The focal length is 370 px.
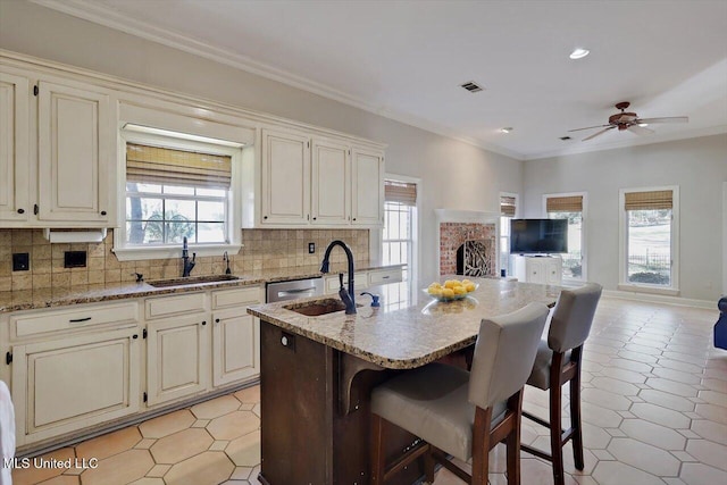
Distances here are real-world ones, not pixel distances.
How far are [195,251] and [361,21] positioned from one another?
237 cm

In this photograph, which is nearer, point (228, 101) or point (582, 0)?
point (582, 0)

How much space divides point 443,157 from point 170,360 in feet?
15.7

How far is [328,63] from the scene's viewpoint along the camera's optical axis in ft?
11.8

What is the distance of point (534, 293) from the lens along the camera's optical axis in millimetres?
2455

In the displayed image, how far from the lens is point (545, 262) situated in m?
7.11

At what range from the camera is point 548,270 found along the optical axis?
711cm

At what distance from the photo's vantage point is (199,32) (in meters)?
3.06

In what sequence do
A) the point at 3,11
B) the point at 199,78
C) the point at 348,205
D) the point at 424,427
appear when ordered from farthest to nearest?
the point at 348,205 → the point at 199,78 → the point at 3,11 → the point at 424,427

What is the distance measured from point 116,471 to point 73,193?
1.74 m

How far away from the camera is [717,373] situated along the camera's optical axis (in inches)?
138

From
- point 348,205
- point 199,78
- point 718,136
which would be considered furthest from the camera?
point 718,136

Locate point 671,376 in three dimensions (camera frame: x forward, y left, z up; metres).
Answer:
(3.43, -2.84, -1.23)

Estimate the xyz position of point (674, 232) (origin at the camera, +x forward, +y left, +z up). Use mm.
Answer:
(6383, -5319, 175)

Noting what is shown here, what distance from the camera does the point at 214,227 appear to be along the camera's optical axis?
3.55m

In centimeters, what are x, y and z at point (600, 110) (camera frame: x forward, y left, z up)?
(504, -320, 178)

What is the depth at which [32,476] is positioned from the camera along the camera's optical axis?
2066 millimetres

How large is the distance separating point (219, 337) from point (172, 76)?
2204 millimetres

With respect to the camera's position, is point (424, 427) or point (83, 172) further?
point (83, 172)

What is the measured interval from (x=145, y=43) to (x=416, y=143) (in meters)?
3.53

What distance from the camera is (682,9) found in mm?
2762

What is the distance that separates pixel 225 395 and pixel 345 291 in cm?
180

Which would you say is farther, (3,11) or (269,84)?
(269,84)
